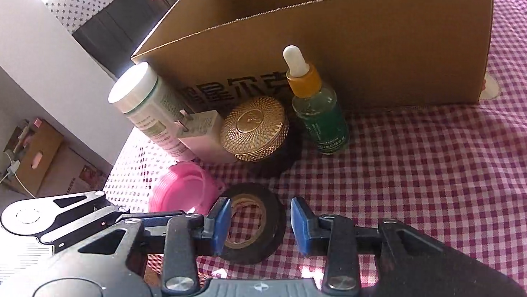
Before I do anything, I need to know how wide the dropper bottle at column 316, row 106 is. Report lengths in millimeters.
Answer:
approximately 29 millimeters
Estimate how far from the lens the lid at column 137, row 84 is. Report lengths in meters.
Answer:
approximately 0.209 meters
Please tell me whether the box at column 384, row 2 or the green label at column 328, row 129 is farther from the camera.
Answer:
the green label
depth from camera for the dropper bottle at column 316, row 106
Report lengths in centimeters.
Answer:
approximately 17.5 centimeters
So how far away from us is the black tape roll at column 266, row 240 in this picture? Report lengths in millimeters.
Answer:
approximately 181 millimeters
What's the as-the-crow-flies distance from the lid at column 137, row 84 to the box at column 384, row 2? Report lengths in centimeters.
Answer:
approximately 19.1 centimeters
